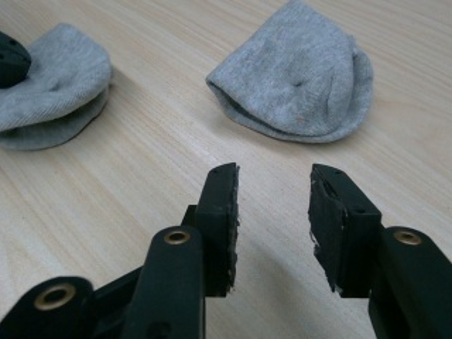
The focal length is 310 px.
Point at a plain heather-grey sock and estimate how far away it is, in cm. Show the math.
Pixel: (291, 85)
Edge pixels: (252, 129), (351, 36)
Span in the image = sqrt((351 - 252)**2 + (129 - 36)**2) = 136 px
Physical span ~ 7.6 cm
Depth = focal length * physical span / span in the image = 310 * 7.6 / 136 = 17.3 cm
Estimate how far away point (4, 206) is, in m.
0.137
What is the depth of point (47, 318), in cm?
5.1
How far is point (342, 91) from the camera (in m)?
0.152
